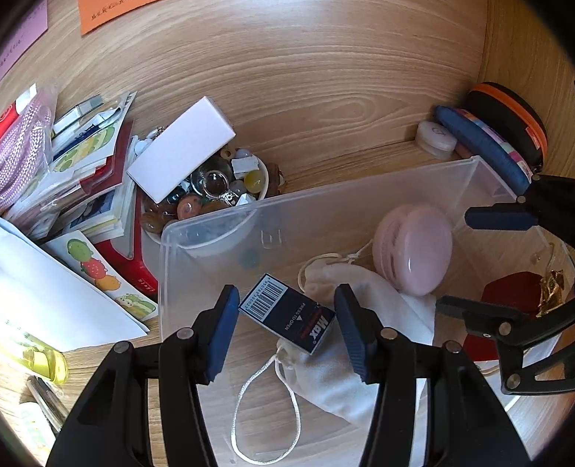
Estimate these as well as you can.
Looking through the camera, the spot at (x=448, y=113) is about 9 inches away.
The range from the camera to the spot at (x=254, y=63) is 6 inches.
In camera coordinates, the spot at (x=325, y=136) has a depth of 9 inches.
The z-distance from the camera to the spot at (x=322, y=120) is 9 inches.
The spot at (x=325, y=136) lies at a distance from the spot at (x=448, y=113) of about 8 inches.
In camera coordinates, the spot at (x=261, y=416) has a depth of 4 inches.
